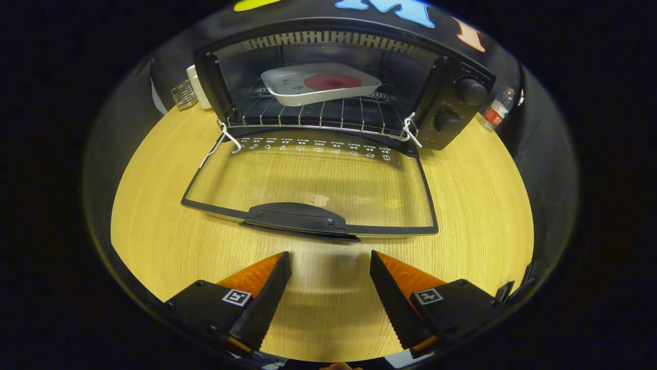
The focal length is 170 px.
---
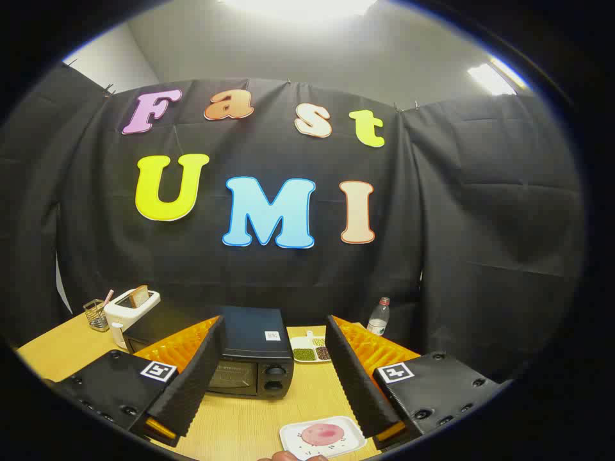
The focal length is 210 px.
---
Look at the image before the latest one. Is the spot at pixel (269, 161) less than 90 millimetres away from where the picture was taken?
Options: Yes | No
No
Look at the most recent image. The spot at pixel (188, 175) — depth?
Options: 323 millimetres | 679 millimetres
679 millimetres
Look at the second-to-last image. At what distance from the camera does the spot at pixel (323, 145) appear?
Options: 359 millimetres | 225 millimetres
225 millimetres
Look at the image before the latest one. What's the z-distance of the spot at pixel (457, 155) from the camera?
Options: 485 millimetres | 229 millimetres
229 millimetres
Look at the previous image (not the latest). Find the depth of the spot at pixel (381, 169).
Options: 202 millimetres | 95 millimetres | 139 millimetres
202 millimetres
